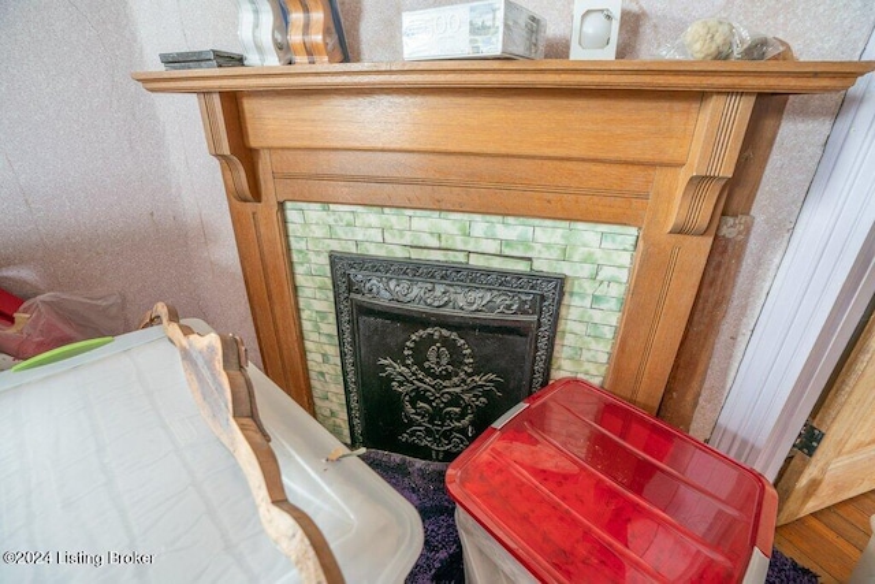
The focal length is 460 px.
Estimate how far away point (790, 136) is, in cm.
96.2
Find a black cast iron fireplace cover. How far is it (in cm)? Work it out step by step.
Pixel: (438, 348)
Opposite edges: (345, 372), (558, 315)
Span in pixels = √((558 - 345)² + (372 - 315)²) = 220 px
True span ≈ 64.5 cm
Distance from the camera = focal length × true span / span in pixels = 460 × 64.5 / 220 = 134.9 cm
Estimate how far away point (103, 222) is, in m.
1.506
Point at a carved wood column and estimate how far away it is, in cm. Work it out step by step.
Pixel: (676, 252)
Opposite edges: (629, 400), (728, 93)
Span in pixels = √((728 - 629)² + (400 - 93)²) = 323 px
True span ≈ 73.7 cm
Distance from the camera = focal length × true span / span in pixels = 460 × 73.7 / 323 = 105.0 cm
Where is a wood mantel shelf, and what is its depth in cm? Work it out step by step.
Pixel: (501, 170)
Opposite edges: (134, 77), (867, 71)
Span in pixels = √((867 - 134)² + (77 - 71)²) = 733 px
True span ≈ 170.5 cm
Distance from the camera = focal length × true span / span in pixels = 460 × 170.5 / 733 = 107.0 cm
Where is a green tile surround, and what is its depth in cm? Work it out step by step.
Pixel: (470, 246)
Opposite edges: (295, 276), (626, 276)
Span in pixels = 626 - 295 = 331 px
True span ≈ 89.3 cm
Distance from the camera = focal length × true span / span in pixels = 460 × 89.3 / 331 = 124.1 cm
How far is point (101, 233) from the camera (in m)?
1.510
